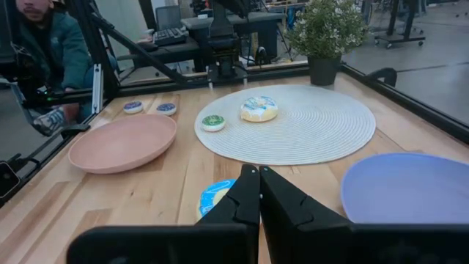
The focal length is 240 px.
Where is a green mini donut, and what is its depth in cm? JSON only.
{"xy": [213, 122], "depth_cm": 49.8}
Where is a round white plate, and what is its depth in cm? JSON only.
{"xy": [315, 127], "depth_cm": 46.2}
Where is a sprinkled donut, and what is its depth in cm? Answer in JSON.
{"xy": [258, 109], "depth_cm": 50.6}
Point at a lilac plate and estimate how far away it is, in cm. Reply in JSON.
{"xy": [407, 186], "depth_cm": 30.0}
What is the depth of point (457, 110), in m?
1.962
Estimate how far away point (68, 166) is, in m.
0.434
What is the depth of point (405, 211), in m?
0.269
